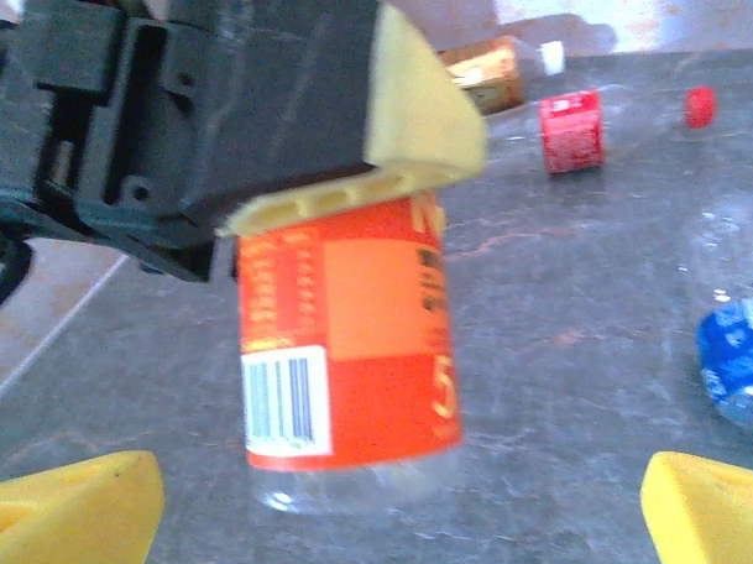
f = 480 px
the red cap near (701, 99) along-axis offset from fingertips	0.324 m
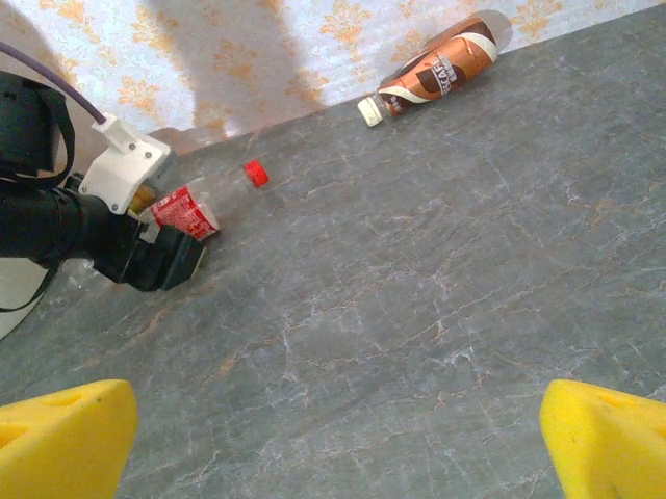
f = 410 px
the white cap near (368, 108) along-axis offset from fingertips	0.434 m
